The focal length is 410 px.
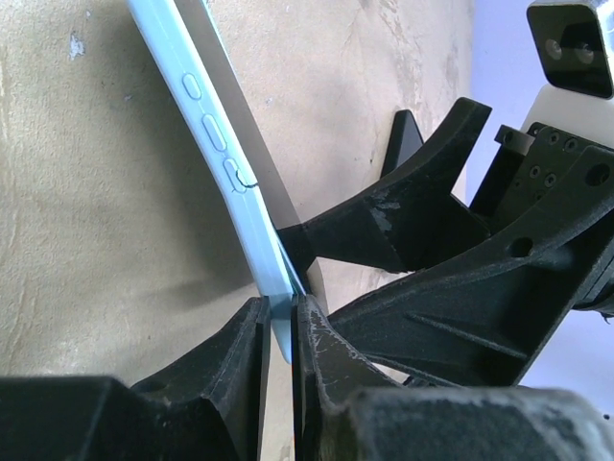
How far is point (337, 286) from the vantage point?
1.010ft

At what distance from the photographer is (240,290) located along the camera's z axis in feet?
0.697

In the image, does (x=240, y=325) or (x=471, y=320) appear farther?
(x=471, y=320)

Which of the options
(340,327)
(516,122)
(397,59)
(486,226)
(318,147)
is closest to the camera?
(340,327)

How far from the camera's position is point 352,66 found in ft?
1.027

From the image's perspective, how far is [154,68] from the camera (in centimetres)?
16.1

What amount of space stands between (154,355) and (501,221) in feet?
0.535

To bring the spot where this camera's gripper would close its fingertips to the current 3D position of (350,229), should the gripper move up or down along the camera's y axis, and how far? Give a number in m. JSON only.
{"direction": "up", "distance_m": 0.027}

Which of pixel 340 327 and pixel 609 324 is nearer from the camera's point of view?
pixel 340 327

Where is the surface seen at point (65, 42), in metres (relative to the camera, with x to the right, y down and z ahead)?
(-0.078, -0.060, 0.131)

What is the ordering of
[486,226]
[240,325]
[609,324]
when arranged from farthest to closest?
1. [609,324]
2. [486,226]
3. [240,325]

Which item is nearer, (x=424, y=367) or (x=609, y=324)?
(x=424, y=367)

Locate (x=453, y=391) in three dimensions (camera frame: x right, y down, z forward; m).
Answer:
(0.012, 0.013, 0.033)

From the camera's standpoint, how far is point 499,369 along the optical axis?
16.3 centimetres

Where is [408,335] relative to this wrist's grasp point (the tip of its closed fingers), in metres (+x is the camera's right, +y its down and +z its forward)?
(0.048, 0.014, 0.010)

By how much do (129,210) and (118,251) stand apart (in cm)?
1.6

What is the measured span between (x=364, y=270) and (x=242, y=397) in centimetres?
27.5

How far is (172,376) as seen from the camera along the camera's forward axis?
0.076 metres

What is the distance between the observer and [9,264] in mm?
120

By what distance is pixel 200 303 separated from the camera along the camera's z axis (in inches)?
7.41

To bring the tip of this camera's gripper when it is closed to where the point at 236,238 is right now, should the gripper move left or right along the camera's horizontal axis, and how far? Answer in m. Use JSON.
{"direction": "left", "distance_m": 0.027}

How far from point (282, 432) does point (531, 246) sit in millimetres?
188

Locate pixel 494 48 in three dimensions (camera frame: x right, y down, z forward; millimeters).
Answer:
(334, -324, 735)

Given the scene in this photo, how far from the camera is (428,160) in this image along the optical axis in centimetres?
20.9

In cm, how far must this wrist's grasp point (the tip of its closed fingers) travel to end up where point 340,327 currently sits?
2.3

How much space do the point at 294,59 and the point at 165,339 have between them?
6.79 inches

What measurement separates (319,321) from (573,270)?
0.095 m
